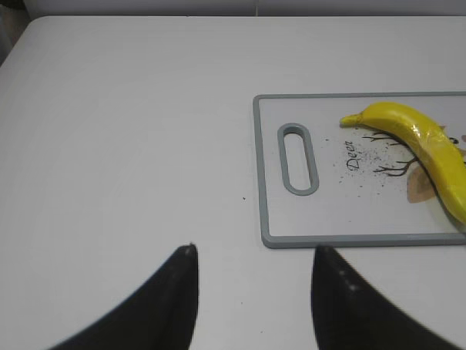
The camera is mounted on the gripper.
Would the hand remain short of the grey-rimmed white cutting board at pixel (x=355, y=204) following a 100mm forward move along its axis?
Yes.
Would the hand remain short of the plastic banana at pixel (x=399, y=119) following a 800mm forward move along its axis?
No.
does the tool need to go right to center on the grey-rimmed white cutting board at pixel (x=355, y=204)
Yes.
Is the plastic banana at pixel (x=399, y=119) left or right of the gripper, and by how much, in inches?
Right: 6.7in.
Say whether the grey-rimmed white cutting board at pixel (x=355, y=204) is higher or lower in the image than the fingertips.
Higher.
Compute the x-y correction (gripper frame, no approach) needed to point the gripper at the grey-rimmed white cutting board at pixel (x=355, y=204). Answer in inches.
Right: 4.2in, down: 3.8in.
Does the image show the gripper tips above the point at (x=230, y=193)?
No.
